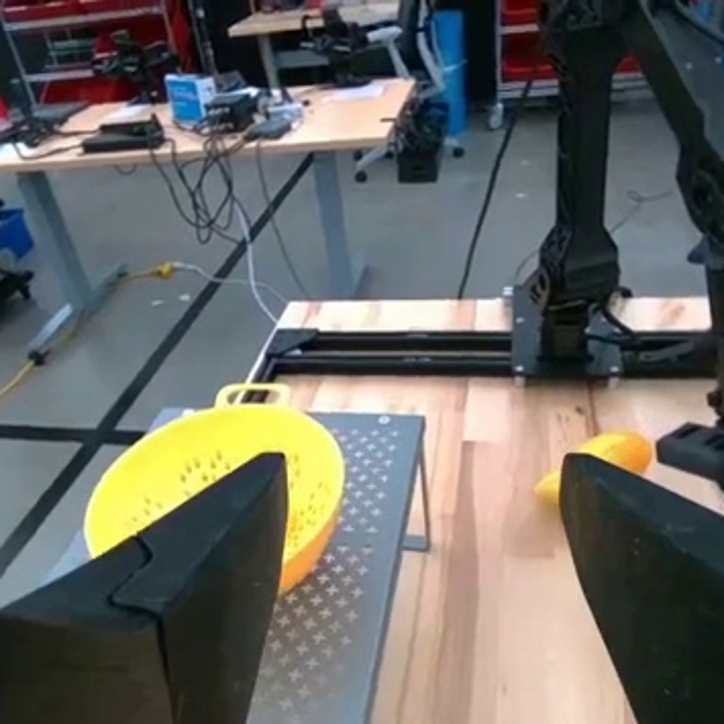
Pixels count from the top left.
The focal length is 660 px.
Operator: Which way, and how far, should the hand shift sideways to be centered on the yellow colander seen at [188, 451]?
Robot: 0.133 metres to the left, roughly.
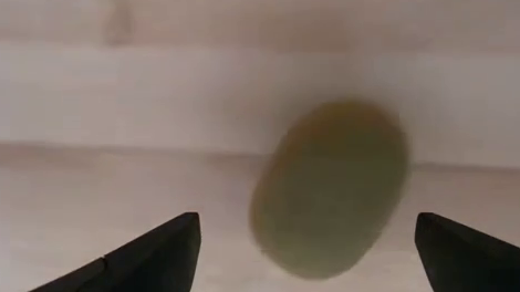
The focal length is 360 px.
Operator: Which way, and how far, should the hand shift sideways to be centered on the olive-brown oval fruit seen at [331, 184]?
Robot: 0.014 metres to the right, roughly.
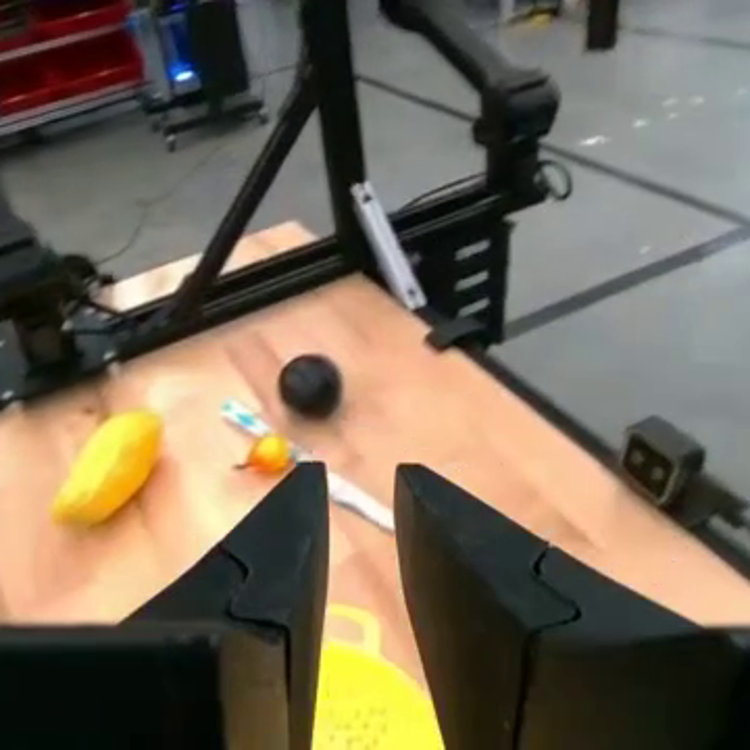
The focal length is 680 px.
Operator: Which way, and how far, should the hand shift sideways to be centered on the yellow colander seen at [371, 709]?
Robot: 0.024 metres to the right, roughly.
